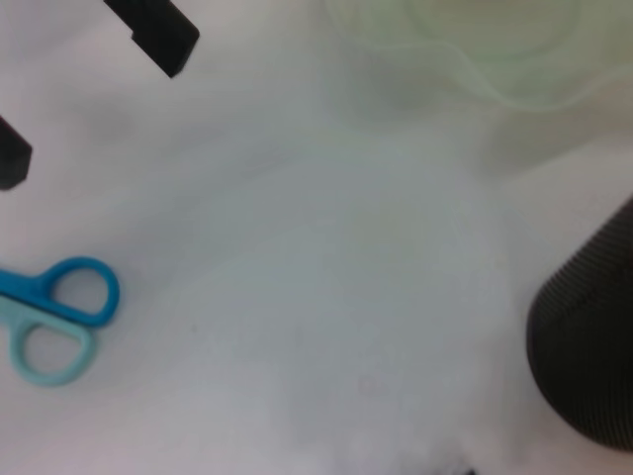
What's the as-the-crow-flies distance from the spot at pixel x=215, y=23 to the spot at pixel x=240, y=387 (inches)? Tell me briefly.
Best guess: 7.5 inches.
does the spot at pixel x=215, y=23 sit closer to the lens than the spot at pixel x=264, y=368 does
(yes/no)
no
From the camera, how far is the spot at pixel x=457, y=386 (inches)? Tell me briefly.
Roughly 9.4 inches from the viewpoint.
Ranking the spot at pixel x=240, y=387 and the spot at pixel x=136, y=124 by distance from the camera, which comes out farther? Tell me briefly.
I think the spot at pixel x=136, y=124.
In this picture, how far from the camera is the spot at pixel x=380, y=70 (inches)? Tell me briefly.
12.0 inches from the camera.
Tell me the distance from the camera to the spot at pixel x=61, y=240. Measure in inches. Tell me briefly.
Around 10.5 inches.
